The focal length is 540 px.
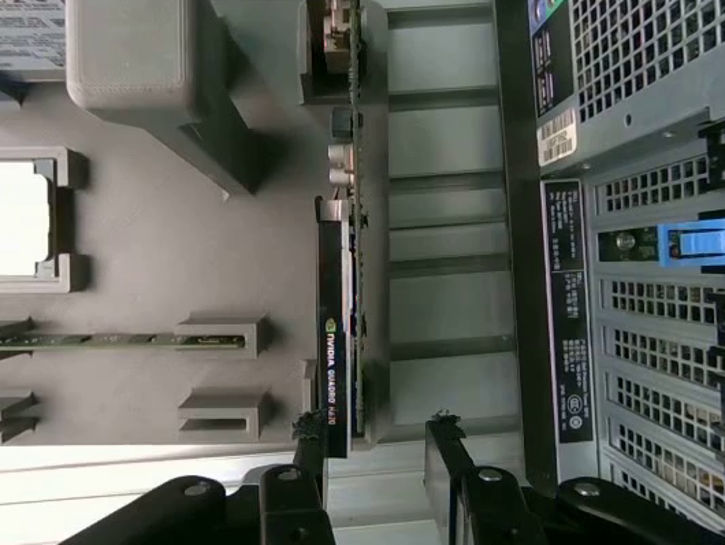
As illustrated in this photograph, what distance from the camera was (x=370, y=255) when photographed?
0.833 ft

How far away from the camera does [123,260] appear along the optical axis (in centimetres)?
24.9

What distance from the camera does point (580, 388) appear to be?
24.8 centimetres

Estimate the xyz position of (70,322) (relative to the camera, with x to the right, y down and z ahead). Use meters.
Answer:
(-0.137, 0.023, 0.247)

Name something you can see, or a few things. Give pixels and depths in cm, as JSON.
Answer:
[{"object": "gpu", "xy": [339, 300], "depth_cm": 17.9}, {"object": "grey holder", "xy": [157, 230], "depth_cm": 24.9}]

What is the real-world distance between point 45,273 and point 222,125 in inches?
4.95

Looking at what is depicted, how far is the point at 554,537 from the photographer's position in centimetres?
9.7

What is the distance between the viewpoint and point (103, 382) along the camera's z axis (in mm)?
248

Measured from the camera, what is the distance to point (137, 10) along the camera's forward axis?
0.11 meters

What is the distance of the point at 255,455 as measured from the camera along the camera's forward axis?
0.26m

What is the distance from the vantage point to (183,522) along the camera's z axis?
88 mm

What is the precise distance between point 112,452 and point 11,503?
0.187ft

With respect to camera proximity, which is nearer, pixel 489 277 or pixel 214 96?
pixel 214 96

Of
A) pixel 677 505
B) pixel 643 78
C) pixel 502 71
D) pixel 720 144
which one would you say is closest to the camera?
pixel 720 144

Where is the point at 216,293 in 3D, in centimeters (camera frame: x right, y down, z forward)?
(-6.8, 1.0, 25.1)

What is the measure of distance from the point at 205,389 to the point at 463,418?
0.407 ft

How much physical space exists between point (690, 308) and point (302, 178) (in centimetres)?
16.4

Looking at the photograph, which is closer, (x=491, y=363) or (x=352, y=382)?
(x=352, y=382)
